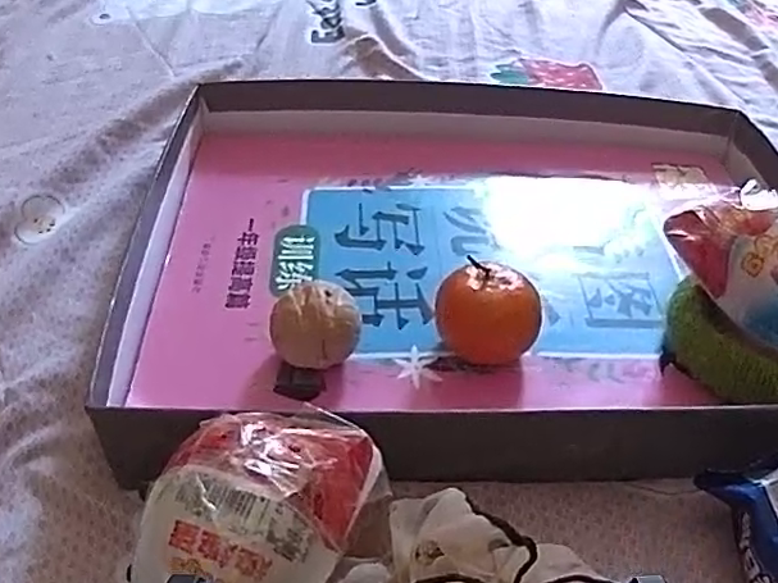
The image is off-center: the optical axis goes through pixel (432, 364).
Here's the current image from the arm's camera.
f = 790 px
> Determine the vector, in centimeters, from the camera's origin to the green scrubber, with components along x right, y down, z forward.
(11.8, -0.7, 27.4)
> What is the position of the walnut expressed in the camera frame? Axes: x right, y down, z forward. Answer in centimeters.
(-3.8, -2.2, 26.7)
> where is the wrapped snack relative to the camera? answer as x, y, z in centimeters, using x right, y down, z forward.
(12.3, -4.1, 26.5)
